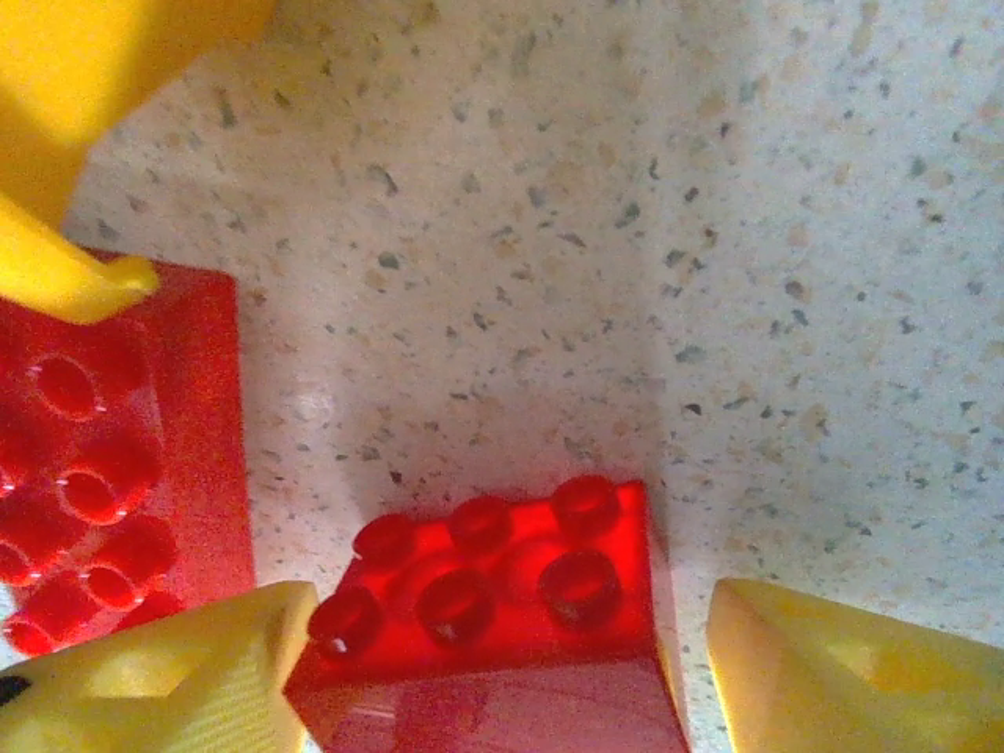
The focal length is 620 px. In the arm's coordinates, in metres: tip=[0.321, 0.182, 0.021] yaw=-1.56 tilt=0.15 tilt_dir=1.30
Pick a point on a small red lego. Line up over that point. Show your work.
Small red lego: pixel (123, 498)
Going straight down, the gripper lands at: (513, 610)
Offset right in the picture: about -0.049 m
Offset up in the picture: about 0.025 m
Picture right, in the arm's axes = (cos(yaw), sin(yaw)) = (cos(-1.56), sin(-1.56)) = (0.011, -1.000)
Picture up, in the arm's axes = (-sin(yaw), cos(yaw)) = (1.000, 0.011)
Move = offset right * picture right + offset up * picture up = -0.049 * (0.011, -1.000) + 0.025 * (1.000, 0.011) = (0.024, 0.049) m
New position = tip + move = (0.321, 0.182) + (0.024, 0.049) = (0.345, 0.231) m
Distance to move = sqrt(0.024^2 + 0.049^2) = 0.055 m
Lined up before the move (within 0.02 m)? 0.055 >= 0.02, so no
